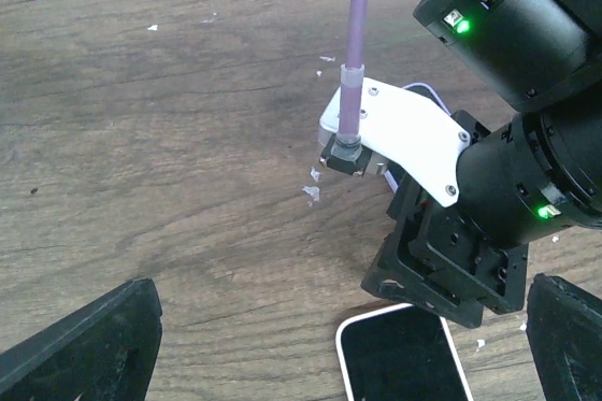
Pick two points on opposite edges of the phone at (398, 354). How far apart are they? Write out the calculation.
True size ≈ 7.8 cm
Edges: (338, 354), (457, 354)
Size in pixels = 457 − 338 = 119 px
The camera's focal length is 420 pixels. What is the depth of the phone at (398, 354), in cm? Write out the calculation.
Depth = focal length × true size / size in pixels = 420 × 7.8 / 119 = 27.5 cm
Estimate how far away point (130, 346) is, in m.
0.082
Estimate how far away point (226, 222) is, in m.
0.330
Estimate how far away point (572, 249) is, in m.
0.319
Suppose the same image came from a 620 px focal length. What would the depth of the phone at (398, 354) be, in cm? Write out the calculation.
Depth = focal length × true size / size in pixels = 620 × 7.8 / 119 = 40.6 cm
